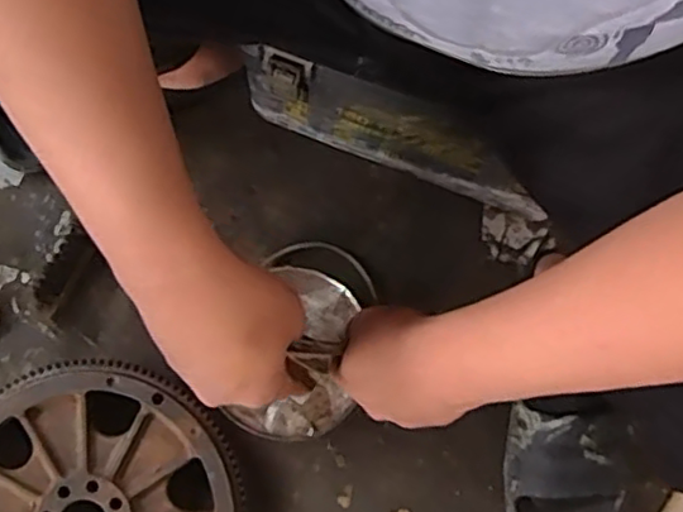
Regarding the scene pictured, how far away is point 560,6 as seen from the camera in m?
0.354

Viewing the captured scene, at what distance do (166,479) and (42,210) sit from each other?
0.323 meters

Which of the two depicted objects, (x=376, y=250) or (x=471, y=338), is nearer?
(x=471, y=338)

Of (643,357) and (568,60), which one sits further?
(568,60)

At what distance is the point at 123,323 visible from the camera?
2.547 ft

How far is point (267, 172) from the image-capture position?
0.836 metres

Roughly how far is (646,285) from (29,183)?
679mm

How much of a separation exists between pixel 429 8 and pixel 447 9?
10 mm

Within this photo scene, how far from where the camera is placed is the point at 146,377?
0.754m

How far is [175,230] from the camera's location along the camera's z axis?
36.7cm

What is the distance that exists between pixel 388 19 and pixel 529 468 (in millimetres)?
493

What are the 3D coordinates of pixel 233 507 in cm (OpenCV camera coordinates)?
(-10.7, 24.8, 73.6)

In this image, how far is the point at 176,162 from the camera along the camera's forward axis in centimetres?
37.4

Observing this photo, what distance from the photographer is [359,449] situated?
0.797 meters

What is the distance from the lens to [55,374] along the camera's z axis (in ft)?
2.465

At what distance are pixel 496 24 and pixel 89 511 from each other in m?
0.598

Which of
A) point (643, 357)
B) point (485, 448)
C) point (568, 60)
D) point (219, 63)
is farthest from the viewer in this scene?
point (485, 448)

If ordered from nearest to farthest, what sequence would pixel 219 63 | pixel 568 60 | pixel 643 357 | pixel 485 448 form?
1. pixel 643 357
2. pixel 568 60
3. pixel 219 63
4. pixel 485 448

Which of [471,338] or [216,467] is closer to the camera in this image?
[471,338]

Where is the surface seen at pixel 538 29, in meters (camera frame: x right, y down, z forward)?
(0.099, -0.114, 0.380)

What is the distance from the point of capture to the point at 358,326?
0.523m

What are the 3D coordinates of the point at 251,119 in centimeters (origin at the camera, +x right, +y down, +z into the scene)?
(-10.4, -15.6, 84.2)

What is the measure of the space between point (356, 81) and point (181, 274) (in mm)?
335
